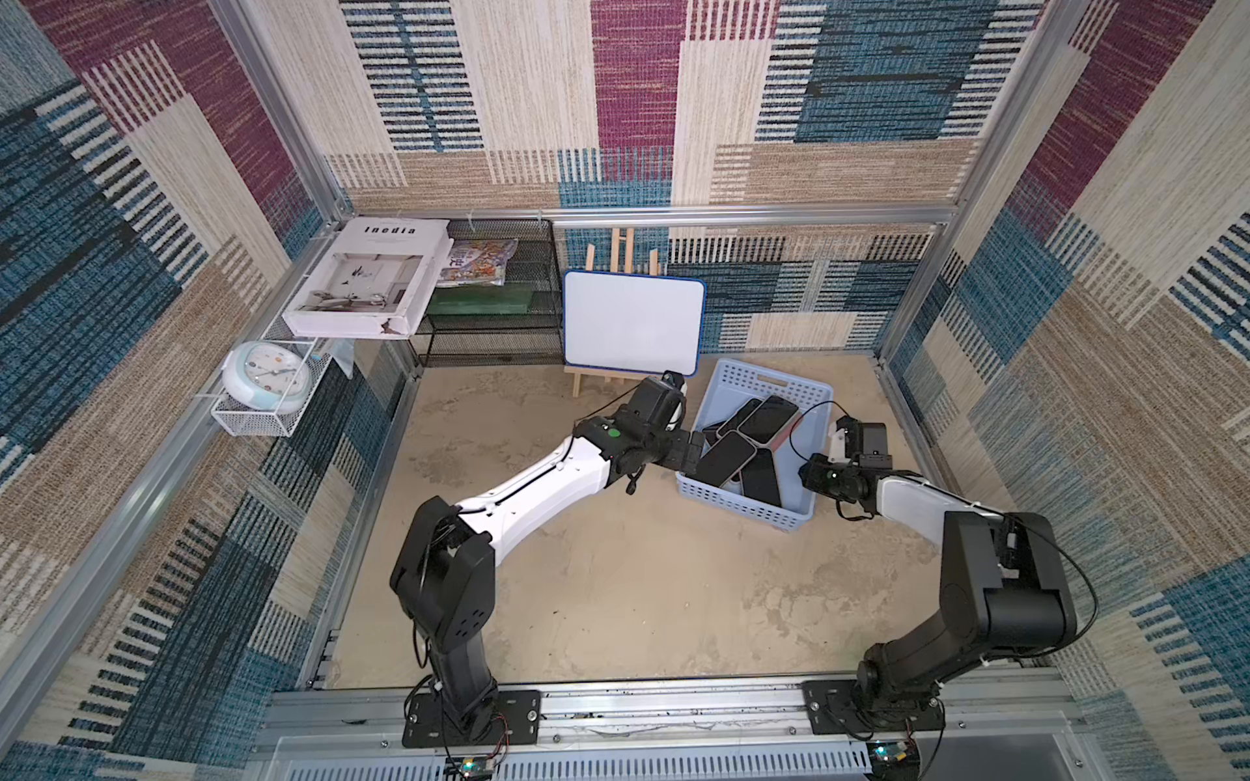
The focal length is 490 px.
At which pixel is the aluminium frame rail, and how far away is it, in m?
(731, 731), 0.738 m
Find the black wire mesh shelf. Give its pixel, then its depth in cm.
(517, 323), 117.0 cm
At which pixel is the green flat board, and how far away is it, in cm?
(517, 299), 102.9 cm
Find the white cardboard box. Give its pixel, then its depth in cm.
(377, 276), 76.6 cm
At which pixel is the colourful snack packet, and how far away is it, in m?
(482, 263), 0.858 m
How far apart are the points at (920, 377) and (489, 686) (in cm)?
107.1
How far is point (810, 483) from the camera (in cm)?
87.4
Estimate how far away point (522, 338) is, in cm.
121.4
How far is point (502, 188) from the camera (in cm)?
92.4
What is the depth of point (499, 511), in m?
0.49
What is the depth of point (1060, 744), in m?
0.72
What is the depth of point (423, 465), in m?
1.04
